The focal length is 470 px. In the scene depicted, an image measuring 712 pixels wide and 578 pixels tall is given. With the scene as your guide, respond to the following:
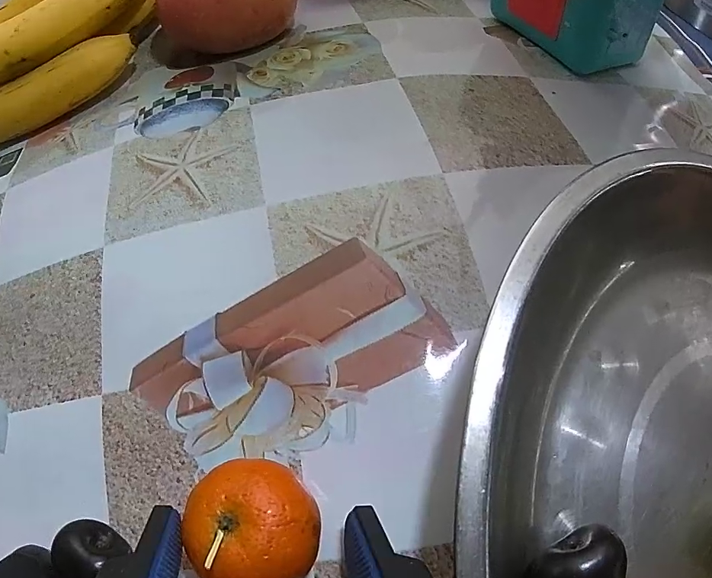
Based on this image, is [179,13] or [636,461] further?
[179,13]

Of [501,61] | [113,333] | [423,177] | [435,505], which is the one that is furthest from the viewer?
[501,61]

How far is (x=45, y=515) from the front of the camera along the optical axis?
121 millimetres

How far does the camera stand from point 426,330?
0.473ft

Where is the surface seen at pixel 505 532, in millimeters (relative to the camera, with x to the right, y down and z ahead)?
(40, 57, 100)

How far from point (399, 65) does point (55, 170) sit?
0.173 metres

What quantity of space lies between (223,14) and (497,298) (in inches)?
7.14

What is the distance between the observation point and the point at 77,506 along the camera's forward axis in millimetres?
122

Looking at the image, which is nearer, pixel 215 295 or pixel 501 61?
pixel 215 295

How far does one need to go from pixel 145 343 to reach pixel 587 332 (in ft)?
0.483

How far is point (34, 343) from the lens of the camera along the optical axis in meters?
0.151

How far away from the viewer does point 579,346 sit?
5.37 inches

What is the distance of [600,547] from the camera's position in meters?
0.095

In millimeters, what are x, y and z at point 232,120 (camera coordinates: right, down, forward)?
(-50, -77, 194)

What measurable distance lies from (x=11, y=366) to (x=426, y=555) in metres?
0.169

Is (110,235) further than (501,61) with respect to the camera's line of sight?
No

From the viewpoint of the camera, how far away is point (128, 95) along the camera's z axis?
0.721 ft

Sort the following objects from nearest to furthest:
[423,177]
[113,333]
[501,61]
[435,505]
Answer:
[435,505] → [113,333] → [423,177] → [501,61]

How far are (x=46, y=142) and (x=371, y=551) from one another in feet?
0.825

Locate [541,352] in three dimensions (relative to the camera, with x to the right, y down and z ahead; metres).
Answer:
(0.052, 0.015, 0.123)

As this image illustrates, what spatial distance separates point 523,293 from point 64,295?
0.531 feet

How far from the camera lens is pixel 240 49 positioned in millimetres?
217

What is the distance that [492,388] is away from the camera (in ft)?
0.341
